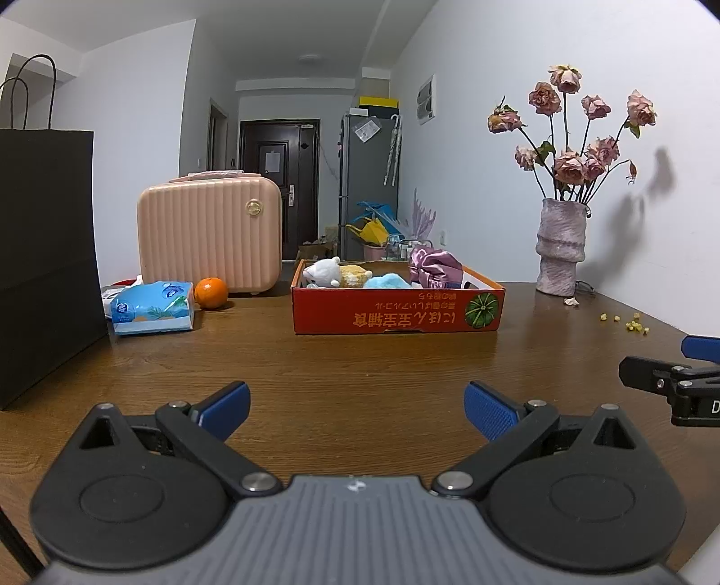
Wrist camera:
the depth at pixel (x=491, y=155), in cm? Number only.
144.3
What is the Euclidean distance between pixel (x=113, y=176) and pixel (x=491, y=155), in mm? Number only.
3004
